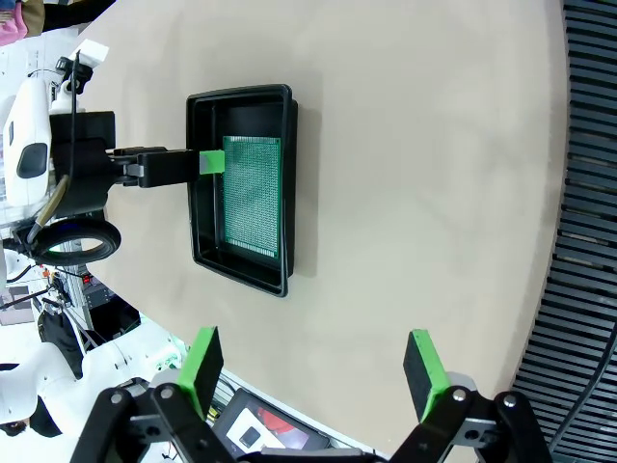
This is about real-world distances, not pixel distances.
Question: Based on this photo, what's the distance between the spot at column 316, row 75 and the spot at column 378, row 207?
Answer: 4.9 inches.

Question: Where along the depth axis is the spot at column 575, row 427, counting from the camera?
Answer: 7.1 inches.

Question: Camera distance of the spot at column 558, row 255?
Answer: 7.0 inches.

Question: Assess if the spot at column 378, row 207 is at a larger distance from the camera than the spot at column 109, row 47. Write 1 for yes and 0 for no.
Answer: 0

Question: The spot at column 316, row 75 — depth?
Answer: 10.7 inches.

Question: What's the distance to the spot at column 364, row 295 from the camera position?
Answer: 11.8 inches.

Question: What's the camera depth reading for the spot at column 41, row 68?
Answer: 85.9 inches.

